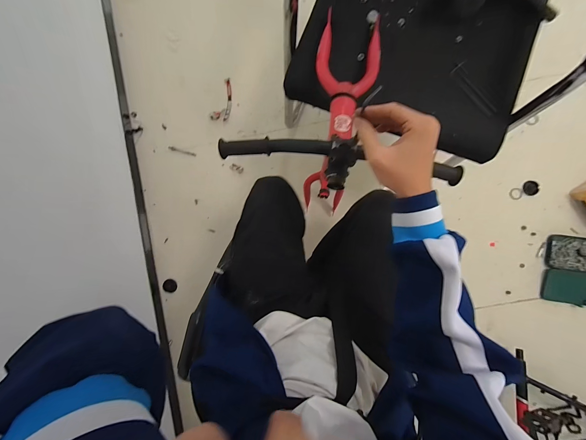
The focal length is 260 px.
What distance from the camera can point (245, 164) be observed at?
3.387 feet

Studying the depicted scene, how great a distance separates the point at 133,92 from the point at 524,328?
1788 mm

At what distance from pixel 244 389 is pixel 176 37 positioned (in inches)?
47.88

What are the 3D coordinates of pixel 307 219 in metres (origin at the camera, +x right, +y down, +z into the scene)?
(0.055, -0.001, 0.983)

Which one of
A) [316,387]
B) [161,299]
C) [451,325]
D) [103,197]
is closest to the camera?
[451,325]

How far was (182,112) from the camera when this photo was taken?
1034mm

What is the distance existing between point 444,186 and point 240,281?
36.88 inches

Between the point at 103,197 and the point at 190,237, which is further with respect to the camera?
the point at 190,237

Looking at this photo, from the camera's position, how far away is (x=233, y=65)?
101.5cm

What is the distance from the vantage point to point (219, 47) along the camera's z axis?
39.66 inches

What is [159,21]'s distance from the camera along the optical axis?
1.036m

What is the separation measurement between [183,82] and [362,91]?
2.701ft

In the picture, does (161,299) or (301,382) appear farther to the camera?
(161,299)

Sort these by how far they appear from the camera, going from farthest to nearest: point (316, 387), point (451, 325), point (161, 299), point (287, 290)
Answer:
point (161, 299), point (287, 290), point (316, 387), point (451, 325)

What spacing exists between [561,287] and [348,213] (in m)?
0.920

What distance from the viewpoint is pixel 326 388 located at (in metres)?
0.386

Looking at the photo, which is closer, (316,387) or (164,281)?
(316,387)

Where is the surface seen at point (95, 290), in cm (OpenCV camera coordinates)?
(-45.1, 16.0, 60.5)

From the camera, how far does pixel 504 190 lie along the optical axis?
0.982 m

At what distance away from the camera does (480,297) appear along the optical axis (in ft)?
3.381

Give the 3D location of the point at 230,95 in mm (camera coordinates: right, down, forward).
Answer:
(-244, -486, 1033)

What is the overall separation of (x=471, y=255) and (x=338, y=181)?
88.4 cm

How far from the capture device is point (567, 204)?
3.149 ft
